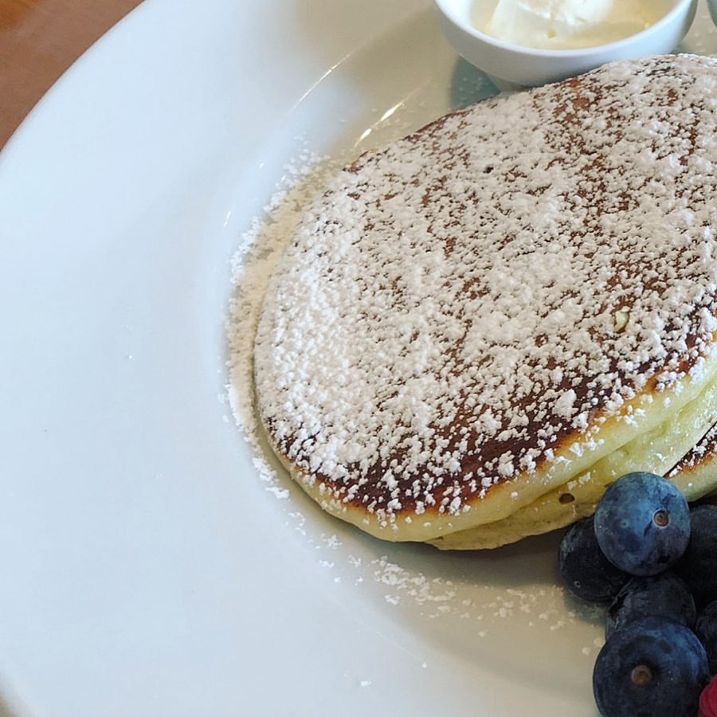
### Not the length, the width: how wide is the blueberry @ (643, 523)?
0.015m

